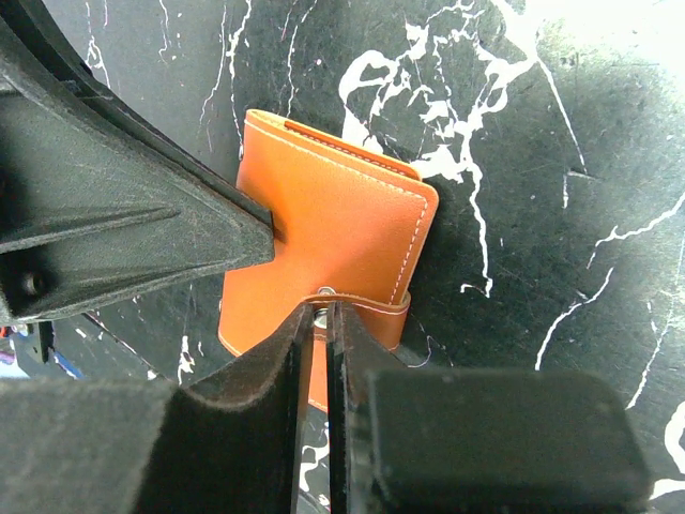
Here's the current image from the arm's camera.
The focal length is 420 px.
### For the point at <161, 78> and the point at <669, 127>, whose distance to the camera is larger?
the point at <161, 78>

